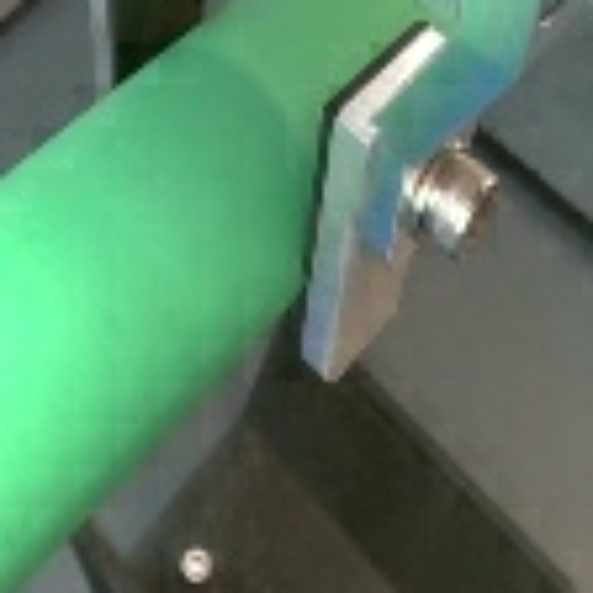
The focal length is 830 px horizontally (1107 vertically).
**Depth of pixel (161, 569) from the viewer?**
29.2 cm

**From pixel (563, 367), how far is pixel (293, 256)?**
22.7 cm

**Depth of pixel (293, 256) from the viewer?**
14.4 cm

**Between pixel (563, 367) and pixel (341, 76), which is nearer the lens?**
pixel (341, 76)

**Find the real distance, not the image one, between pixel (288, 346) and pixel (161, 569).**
7.6 cm

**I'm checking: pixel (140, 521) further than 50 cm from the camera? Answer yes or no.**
no

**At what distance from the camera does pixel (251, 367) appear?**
33.8 cm

